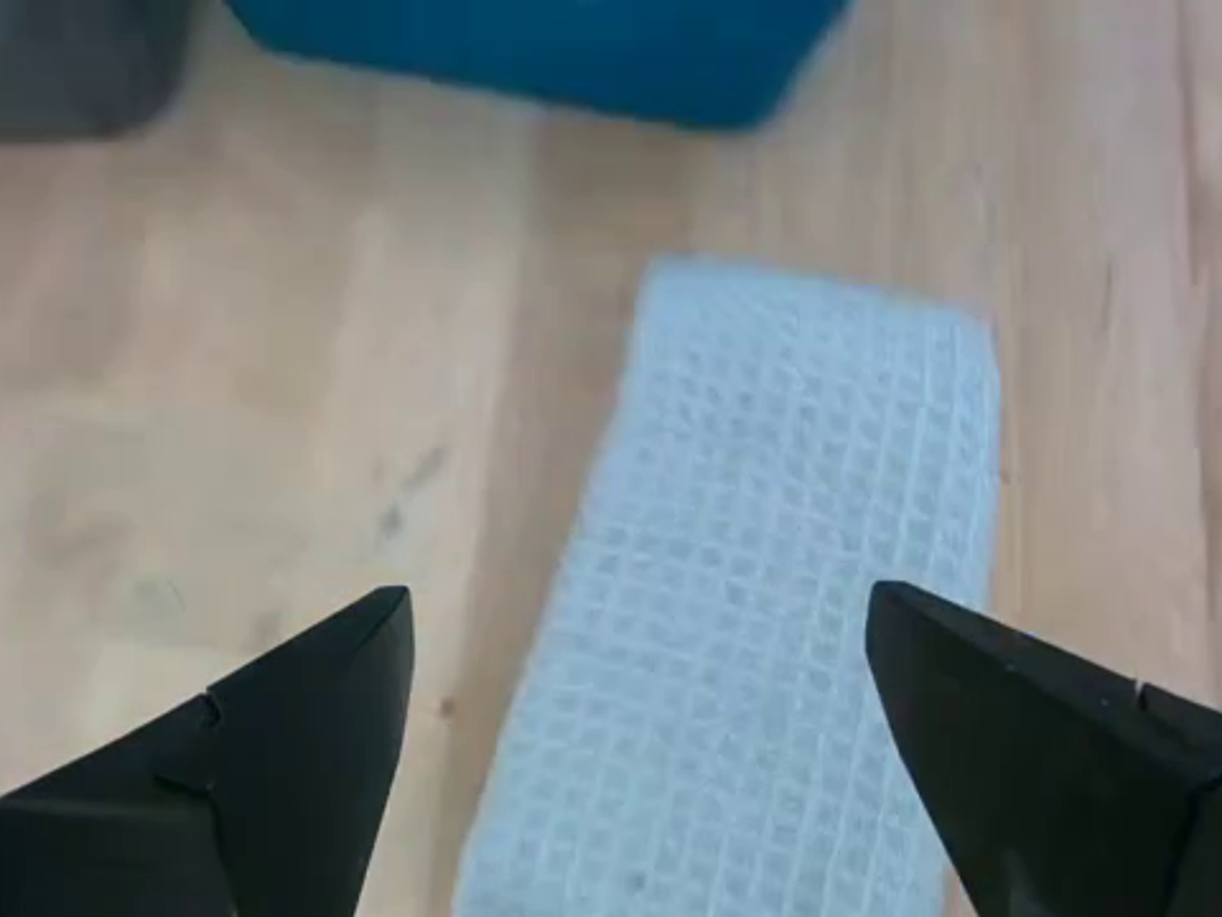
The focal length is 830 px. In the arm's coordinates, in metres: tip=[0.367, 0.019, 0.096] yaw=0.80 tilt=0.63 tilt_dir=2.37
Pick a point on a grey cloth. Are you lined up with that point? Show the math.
Grey cloth: at (701, 793)
Spot straight below the gripper: (603, 650)
Gap right in the image ≈ 0.022 m
Gap up in the image ≈ -0.031 m
Image right, in the arm's axes = (cos(yaw), sin(yaw)) = (cos(0.80), sin(0.80)) = (0.697, 0.717)
Image up, in the arm's axes = (-sin(yaw), cos(yaw)) = (-0.717, 0.697)
Move = gap right × image right + gap up × image up = 0.022 × (0.697, 0.717) + (-0.031) × (-0.717, 0.697) = (0.038, -0.006) m
Target = tip + move = (0.367, 0.019) + (0.038, -0.006) = (0.405, 0.013) m
Distance to move = √(0.038² + (-0.006)²) = 0.038 m
Lined up (within 0.02 m)? 0.038 ≥ 0.02, so no
